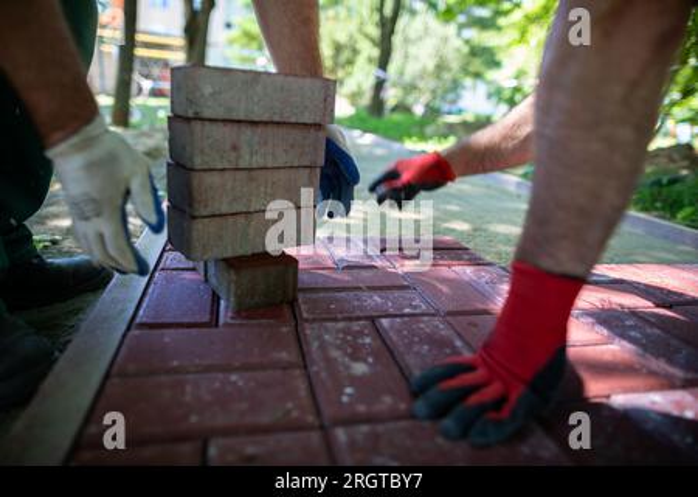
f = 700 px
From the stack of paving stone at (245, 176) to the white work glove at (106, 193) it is one hundred fifty-seven millimetres.
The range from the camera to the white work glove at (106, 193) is seven hundred three millimetres.
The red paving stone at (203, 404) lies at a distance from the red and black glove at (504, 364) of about two hundred eighty-four millimetres.
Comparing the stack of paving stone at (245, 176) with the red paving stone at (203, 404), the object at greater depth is the stack of paving stone.
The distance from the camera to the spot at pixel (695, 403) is seven hundred sixteen millimetres.
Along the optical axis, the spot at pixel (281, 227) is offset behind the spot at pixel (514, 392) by one hundred ninety-nine millimetres.
